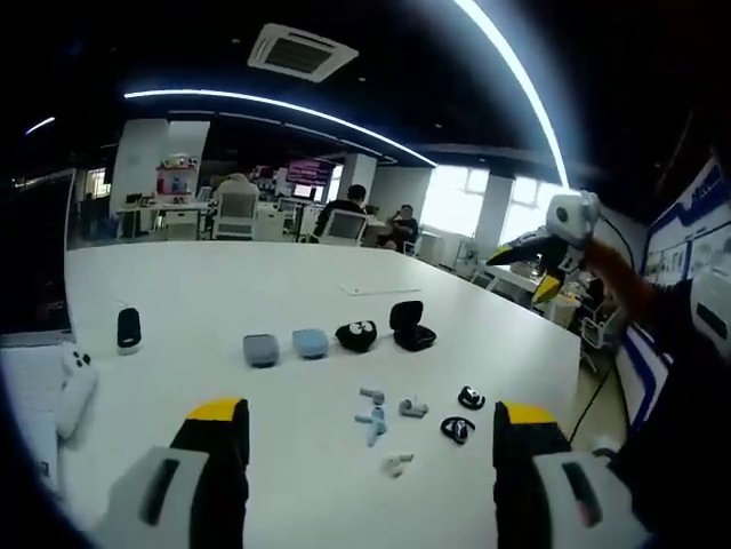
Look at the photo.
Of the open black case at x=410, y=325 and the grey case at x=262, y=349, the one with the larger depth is the open black case.
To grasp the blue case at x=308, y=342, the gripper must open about 54 mm.
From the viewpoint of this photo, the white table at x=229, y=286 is 494 mm away.
